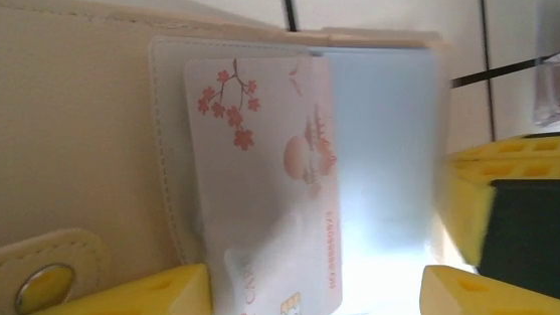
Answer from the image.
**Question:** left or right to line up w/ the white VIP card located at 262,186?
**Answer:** left

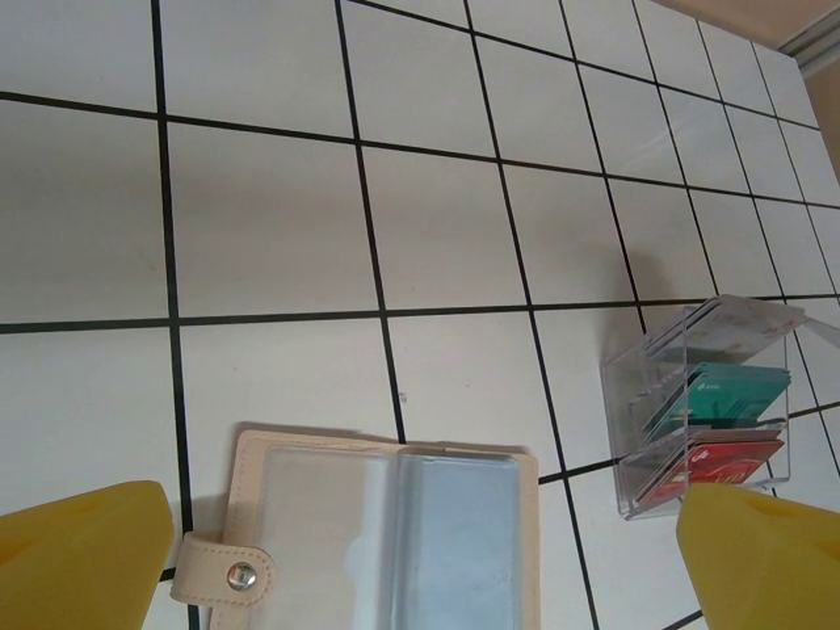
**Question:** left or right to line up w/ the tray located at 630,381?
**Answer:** right

